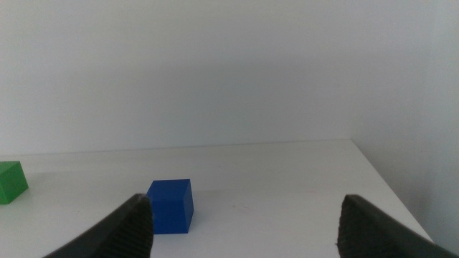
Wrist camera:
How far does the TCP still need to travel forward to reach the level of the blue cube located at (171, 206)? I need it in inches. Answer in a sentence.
Along the tool axis, the blue cube located at (171, 206) sits beyond the tool tip by 9.3 inches.
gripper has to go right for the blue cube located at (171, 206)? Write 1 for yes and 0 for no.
0
